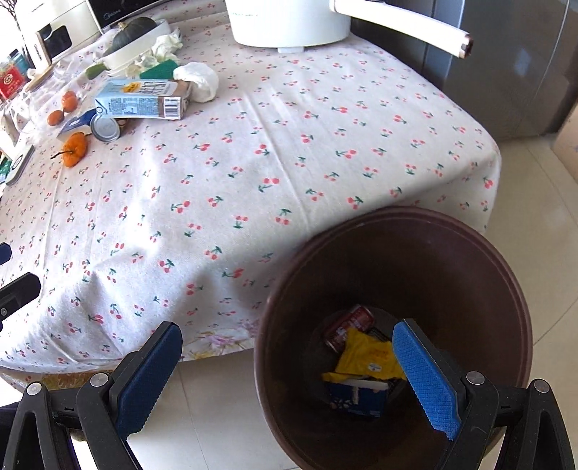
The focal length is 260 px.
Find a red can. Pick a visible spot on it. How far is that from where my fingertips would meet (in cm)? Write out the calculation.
Where the fingertips would meet: at (291, 313), depth ≈ 12.9 cm
Red can: at (360, 319), depth ≈ 41.0 cm
Forward = object depth - fingertip depth = 41.0 - 12.9 = 28.1 cm
Right of the fingertips ≈ 11.7 cm
Down from the fingertips ≈ 9.2 cm
Total distance = sqrt(forward^2 + right^2 + down^2) = sqrt(28.1^2 + 11.7^2 + 9.2^2) = 31.8 cm
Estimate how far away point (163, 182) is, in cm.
22.6
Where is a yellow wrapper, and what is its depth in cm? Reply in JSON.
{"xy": [366, 354], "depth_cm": 37.5}
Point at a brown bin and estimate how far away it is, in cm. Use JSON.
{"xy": [416, 263], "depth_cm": 28.5}
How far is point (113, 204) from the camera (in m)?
0.233
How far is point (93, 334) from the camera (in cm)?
20.0
